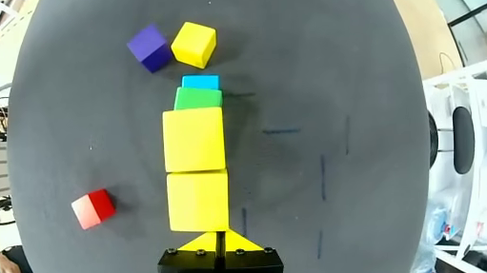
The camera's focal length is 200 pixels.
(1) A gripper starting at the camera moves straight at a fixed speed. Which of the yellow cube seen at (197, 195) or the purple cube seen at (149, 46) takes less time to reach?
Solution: the yellow cube
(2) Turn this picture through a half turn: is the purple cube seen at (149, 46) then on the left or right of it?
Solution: right
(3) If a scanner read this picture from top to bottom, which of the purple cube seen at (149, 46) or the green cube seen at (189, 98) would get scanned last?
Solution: the green cube
